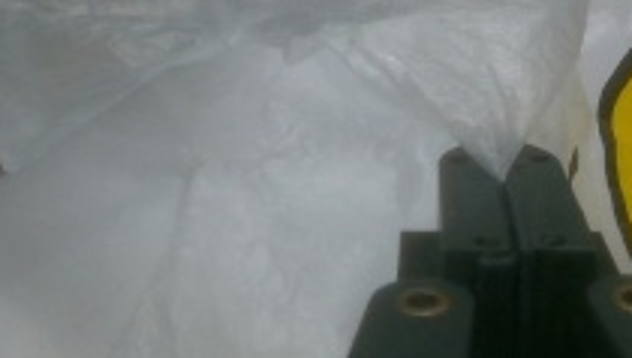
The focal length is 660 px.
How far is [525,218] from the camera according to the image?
82 mm

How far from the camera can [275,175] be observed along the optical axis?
30.1 cm

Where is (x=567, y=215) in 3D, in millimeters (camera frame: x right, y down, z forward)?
(33, 5, 81)

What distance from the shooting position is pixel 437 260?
0.081 metres

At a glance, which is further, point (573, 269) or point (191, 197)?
point (191, 197)

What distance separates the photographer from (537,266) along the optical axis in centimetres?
7.5

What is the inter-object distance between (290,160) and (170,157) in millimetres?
57

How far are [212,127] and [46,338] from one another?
0.112m

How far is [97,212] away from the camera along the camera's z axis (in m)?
0.304

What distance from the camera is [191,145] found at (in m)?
0.321

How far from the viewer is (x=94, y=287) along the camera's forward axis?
0.280 m

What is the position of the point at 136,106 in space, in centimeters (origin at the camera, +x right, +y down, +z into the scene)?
(-8.6, -3.6, 34.3)

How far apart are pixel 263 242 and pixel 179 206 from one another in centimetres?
4.5

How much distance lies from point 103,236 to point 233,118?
75mm

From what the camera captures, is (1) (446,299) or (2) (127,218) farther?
(2) (127,218)

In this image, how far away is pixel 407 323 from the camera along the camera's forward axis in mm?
66

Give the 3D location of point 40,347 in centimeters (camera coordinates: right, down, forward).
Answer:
(-9.9, 6.2, 26.6)

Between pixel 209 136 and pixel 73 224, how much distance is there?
6.8cm

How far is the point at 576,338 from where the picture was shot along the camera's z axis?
0.235 ft

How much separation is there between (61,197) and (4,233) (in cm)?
2.6

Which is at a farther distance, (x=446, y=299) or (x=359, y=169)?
(x=359, y=169)
